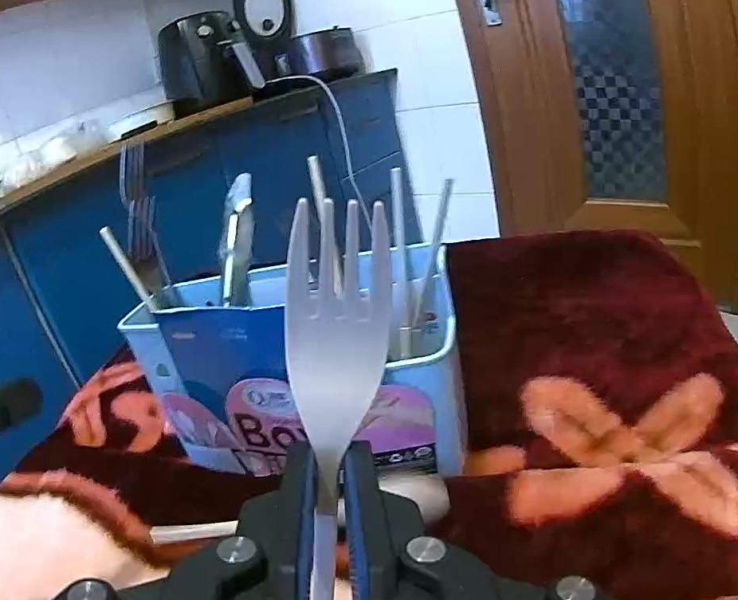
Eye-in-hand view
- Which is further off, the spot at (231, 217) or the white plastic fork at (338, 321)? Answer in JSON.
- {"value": "spot at (231, 217)"}
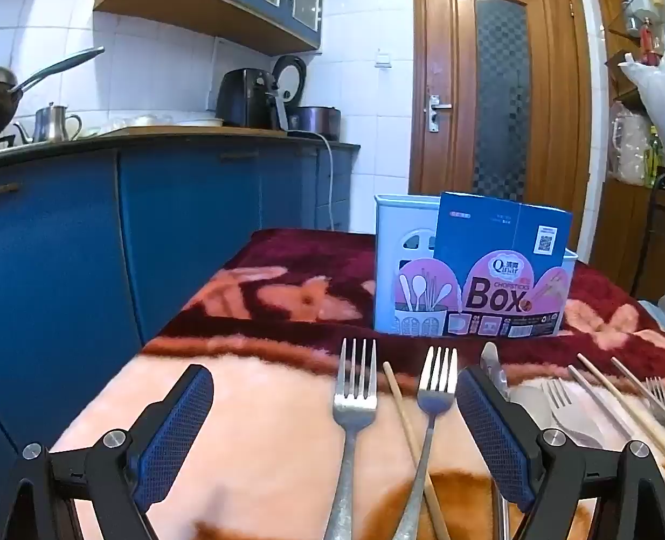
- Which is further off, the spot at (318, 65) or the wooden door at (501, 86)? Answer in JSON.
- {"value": "spot at (318, 65)"}
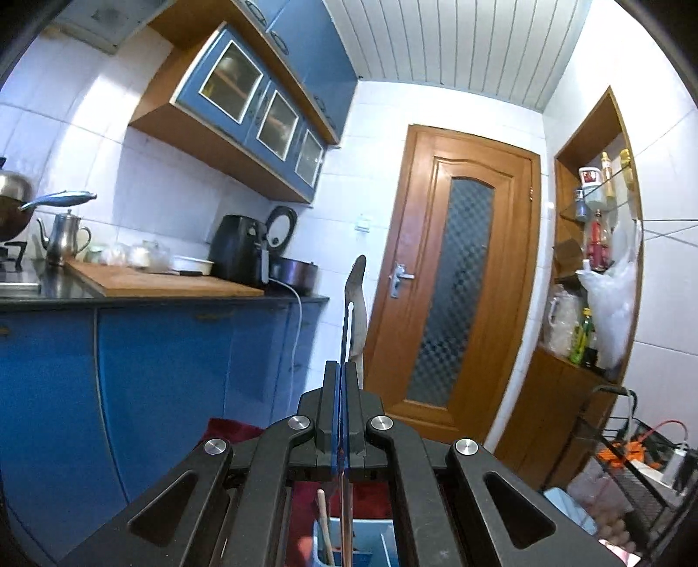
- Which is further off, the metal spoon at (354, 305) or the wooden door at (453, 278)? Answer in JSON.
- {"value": "wooden door"}
